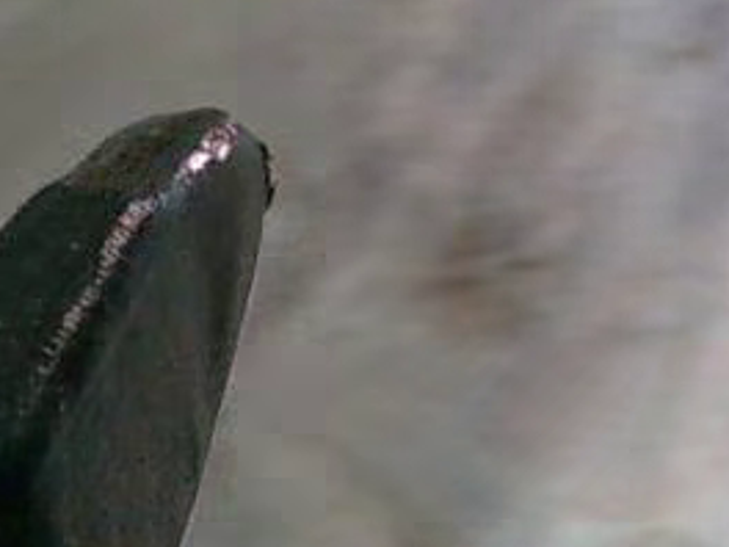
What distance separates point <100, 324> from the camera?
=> The camera is 2.7in from point <100, 324>.
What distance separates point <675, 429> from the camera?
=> The camera is 38.1in from point <675, 429>.
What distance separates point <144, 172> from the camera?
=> The camera is 3.3in from point <144, 172>.
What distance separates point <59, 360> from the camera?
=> The camera is 2.6in from point <59, 360>.
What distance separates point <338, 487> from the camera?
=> The camera is 39.8in from point <338, 487>.
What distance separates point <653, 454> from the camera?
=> The camera is 37.8in from point <653, 454>.
